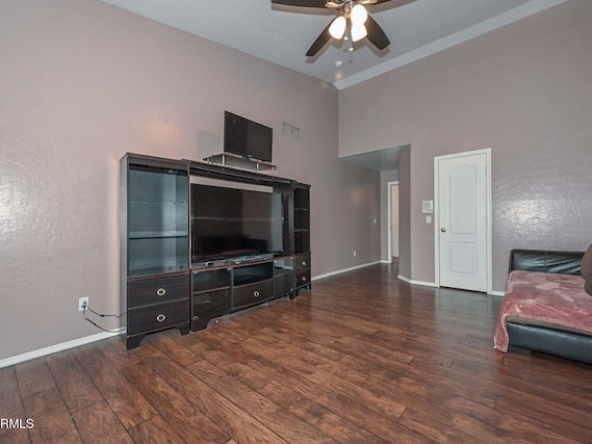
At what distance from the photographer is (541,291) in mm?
2446

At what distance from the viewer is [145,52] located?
2921mm

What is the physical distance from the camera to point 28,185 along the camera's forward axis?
87.2 inches

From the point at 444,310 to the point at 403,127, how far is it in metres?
3.09

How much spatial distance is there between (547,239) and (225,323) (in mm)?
4186

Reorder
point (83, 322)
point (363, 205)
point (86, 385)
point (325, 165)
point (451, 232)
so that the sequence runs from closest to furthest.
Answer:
point (86, 385)
point (83, 322)
point (451, 232)
point (325, 165)
point (363, 205)

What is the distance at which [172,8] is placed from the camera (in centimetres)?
293

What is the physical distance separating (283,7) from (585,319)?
3.95 m

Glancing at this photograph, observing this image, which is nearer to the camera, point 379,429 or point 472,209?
point 379,429

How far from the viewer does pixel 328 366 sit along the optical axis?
2.04m

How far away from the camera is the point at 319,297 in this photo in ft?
12.7

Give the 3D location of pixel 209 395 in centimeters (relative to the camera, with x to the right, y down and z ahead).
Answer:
(-54, 109, 170)

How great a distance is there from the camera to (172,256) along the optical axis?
119 inches

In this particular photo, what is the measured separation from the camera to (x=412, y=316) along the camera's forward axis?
3.10m

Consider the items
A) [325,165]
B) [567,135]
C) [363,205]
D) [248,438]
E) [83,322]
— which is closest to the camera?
[248,438]

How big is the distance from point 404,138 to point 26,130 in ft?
16.1

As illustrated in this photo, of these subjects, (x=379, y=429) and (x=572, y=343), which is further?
(x=572, y=343)

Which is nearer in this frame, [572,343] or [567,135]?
[572,343]

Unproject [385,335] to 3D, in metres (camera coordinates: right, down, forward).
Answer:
(0.84, 1.08, 2.60)

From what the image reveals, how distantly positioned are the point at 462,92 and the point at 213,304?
4644 mm

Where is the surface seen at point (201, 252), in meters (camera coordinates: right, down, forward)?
(-1.04, 0.33, 2.98)

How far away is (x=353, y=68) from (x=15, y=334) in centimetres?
555

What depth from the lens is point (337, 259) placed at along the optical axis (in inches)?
218
